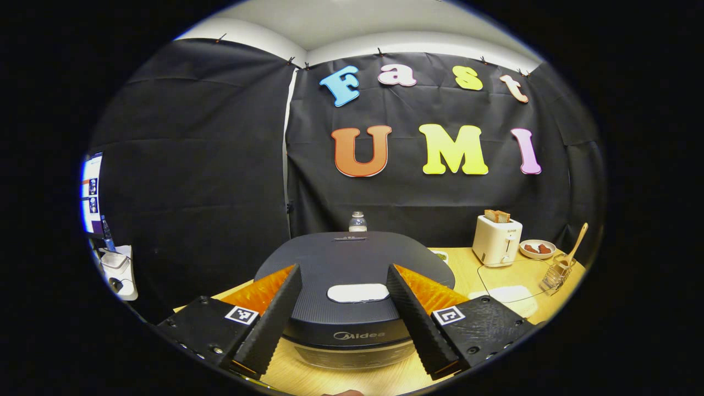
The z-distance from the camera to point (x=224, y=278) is 0.635 m.
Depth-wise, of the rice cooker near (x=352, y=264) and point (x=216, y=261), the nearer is the rice cooker near (x=352, y=264).
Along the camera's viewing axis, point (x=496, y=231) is 0.381 m out.
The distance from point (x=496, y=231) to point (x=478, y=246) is 0.150 m.
